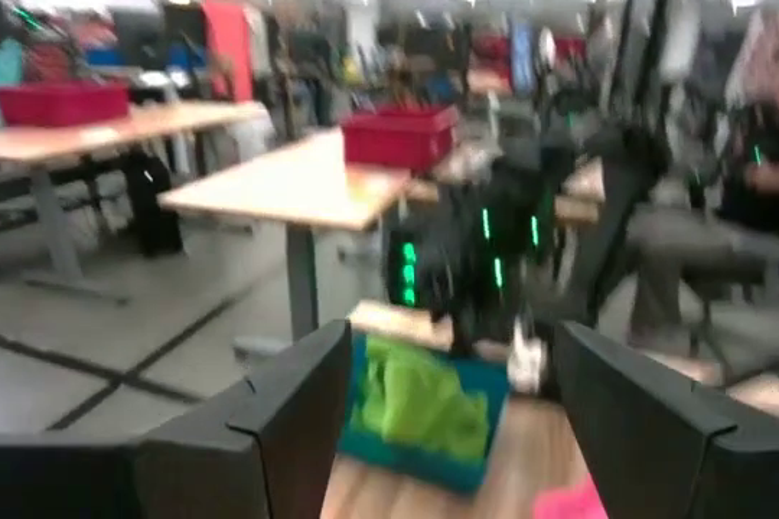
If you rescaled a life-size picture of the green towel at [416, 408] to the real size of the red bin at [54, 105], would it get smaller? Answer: No.
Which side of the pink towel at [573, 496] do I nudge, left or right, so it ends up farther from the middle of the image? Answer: Left.
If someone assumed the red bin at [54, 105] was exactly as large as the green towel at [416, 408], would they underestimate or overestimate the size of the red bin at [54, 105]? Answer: Underestimate.
